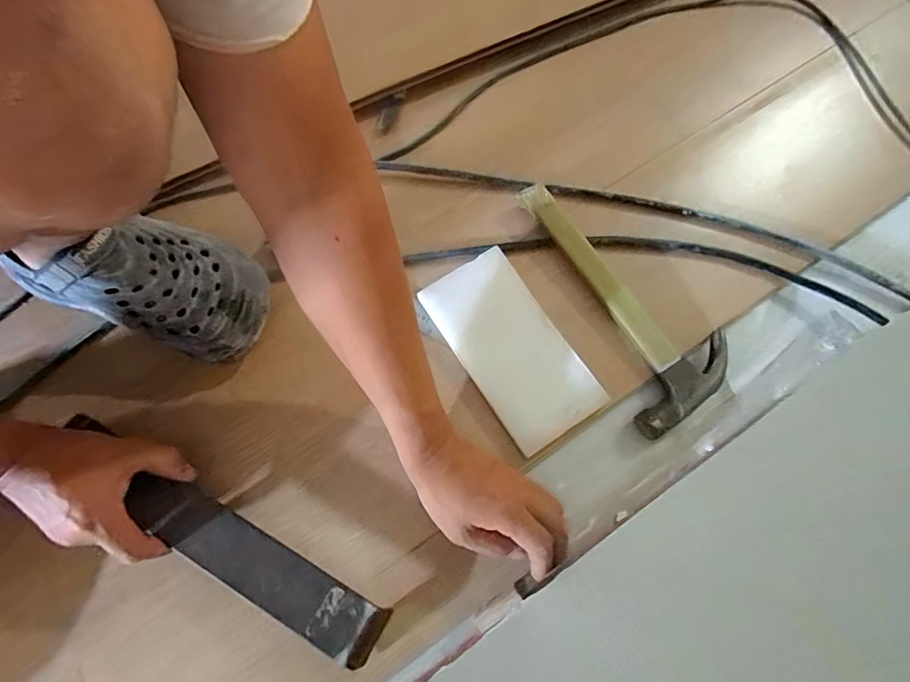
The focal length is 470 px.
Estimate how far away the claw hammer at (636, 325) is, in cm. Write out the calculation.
Edge pixels: (537, 183), (665, 434)
True span parallel to the image plane: about 30.1 cm
Span in pixels = sqrt((665 - 537)^2 + (434 - 183)^2) = 282 px
Distance = focal length * true span / span in pixels = 470 * 30.1 / 282 = 50.2 cm
